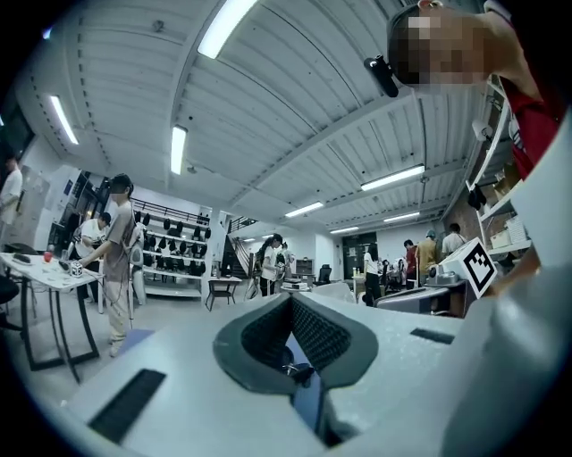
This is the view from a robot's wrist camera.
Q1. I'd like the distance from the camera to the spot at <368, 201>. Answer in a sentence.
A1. I'd estimate 3.7 m.

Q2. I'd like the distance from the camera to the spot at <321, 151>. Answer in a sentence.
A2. I'd estimate 2.1 m.

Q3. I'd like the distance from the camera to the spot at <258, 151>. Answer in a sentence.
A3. I'd estimate 2.2 m.

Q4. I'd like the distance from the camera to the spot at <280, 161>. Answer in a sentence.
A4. I'd estimate 2.4 m.

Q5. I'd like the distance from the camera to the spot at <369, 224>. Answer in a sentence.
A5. I'd estimate 4.8 m.

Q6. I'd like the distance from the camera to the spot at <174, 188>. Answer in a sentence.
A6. I'd estimate 3.2 m.

